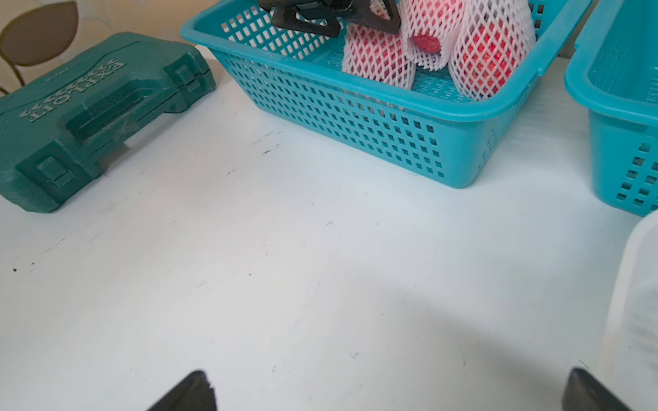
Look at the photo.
Query: Now find how far the surface at (322, 327) is from the surface at (601, 224). (in inches) Digits only.
Result: 8.3
Query: What's the distance from my viewpoint to the surface at (242, 398)? (in inches) Digits only.
Result: 9.4
Query: Is the surface at (654, 396) nearer the camera than the surface at (393, 48) is? Answer yes or no.
Result: yes
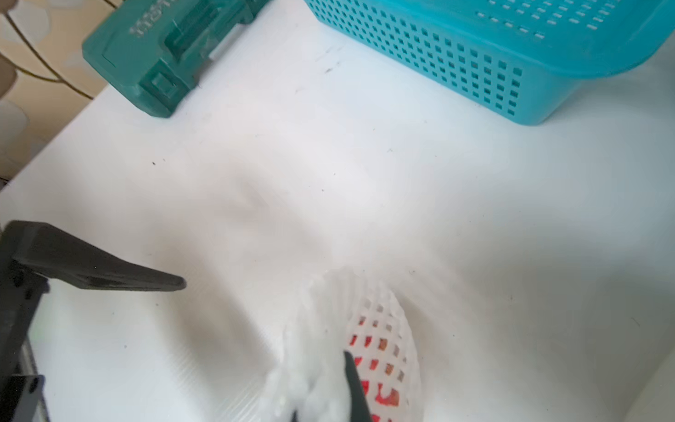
Query: Now find how far the surface at (571, 191) is from the surface at (584, 287). (in inches) Digits only.
Result: 2.5
Query: What's the distance from my viewpoint to the surface at (188, 164)? (in inches) Digits only.
Result: 13.6
Query: Is the surface at (451, 149) nearer the camera than the surface at (571, 191) is? Answer yes or no.
Result: no
